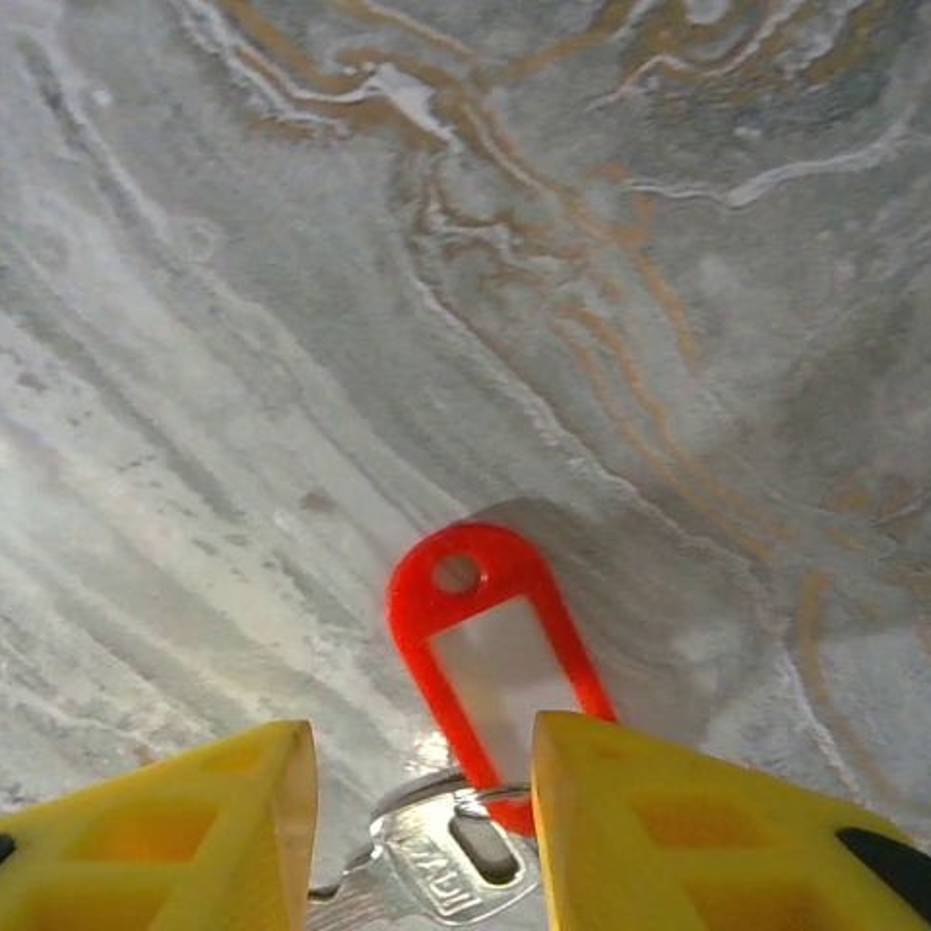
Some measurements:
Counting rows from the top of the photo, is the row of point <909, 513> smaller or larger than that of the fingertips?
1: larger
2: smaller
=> 2
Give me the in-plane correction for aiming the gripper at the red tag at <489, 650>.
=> Right: 0.8 centimetres, up: 0.8 centimetres
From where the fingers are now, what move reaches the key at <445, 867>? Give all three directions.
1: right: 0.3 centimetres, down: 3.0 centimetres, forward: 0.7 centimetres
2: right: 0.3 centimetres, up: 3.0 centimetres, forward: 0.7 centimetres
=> 1
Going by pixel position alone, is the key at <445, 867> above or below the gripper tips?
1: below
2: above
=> 1
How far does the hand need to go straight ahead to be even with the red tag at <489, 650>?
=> 1.0 centimetres
